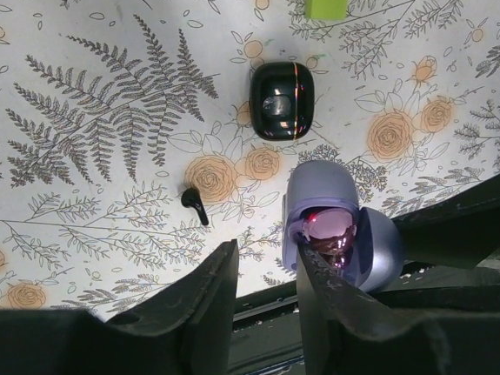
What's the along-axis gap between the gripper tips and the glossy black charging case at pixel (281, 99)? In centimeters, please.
13.1 cm
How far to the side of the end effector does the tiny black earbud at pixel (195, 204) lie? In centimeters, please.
left by 5.4 cm
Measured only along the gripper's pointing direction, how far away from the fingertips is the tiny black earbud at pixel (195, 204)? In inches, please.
3.7 in
